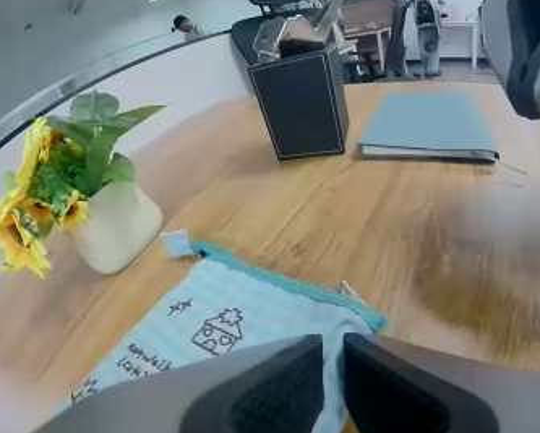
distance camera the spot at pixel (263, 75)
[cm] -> approx. 24.3 cm
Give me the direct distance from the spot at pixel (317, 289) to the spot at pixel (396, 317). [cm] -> approx. 4.9 cm
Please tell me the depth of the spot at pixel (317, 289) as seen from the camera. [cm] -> approx. 13.5 cm
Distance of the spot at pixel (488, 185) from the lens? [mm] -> approx. 158 mm
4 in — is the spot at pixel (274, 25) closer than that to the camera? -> no
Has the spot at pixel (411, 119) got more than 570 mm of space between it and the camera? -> no
